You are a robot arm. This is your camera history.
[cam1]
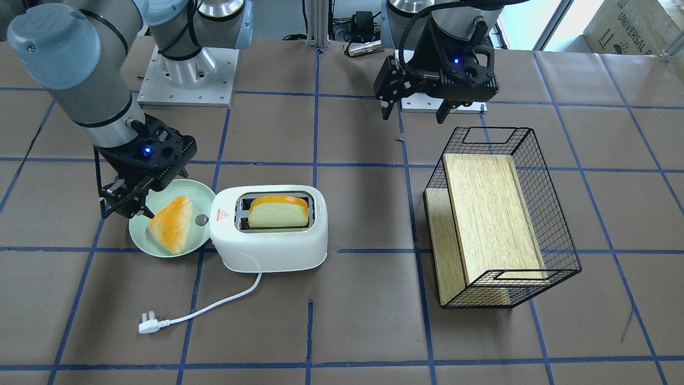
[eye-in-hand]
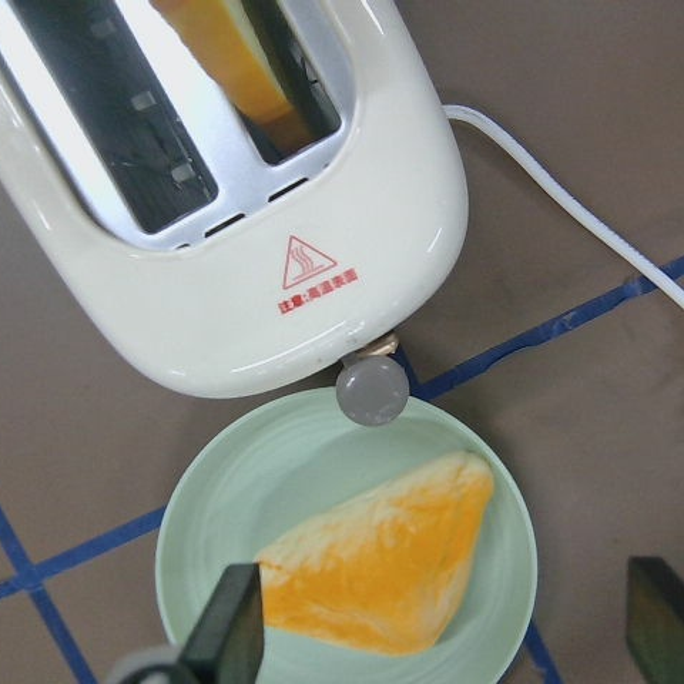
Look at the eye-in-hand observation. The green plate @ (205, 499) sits 351 mm from the camera.
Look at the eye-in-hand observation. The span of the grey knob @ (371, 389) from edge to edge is 24 mm.
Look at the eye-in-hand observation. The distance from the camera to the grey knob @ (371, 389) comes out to 218 mm.
